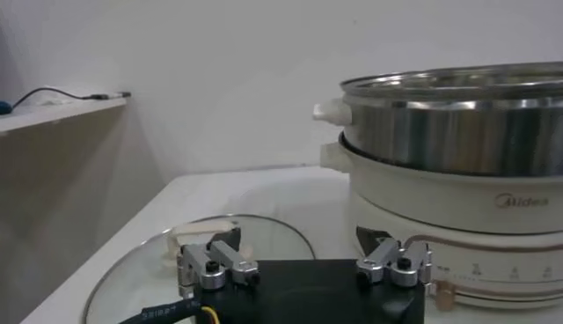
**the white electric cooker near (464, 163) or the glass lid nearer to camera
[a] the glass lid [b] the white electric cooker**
b

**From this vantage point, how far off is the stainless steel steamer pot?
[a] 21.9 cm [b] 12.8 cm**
a

